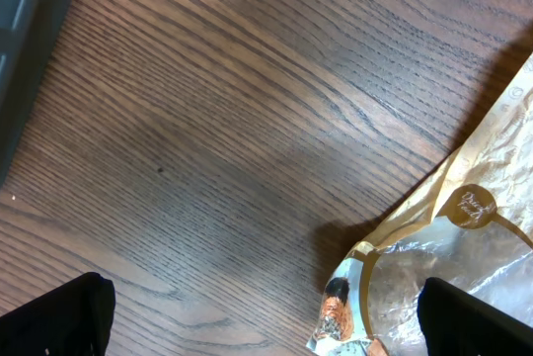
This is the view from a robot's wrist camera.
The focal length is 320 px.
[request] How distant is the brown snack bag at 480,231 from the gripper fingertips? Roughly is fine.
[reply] around 0.13 m
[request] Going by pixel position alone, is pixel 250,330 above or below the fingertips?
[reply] below
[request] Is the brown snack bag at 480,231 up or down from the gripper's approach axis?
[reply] down
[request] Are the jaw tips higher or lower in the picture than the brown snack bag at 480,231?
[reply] lower
